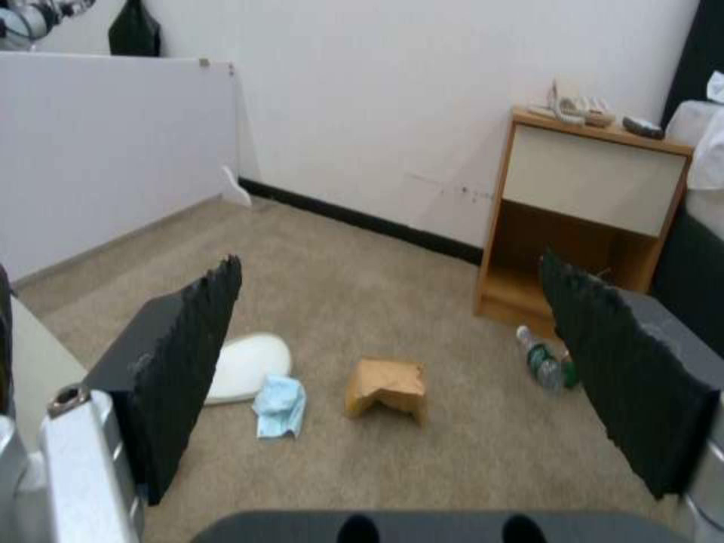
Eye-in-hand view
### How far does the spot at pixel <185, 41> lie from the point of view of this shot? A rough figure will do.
Around 155 cm.

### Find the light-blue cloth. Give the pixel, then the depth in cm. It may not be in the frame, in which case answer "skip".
<280, 403>, 69 cm

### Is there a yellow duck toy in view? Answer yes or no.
No.

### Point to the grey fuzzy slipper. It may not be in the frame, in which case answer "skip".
skip

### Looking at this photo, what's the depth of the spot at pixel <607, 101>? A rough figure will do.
Around 109 cm.

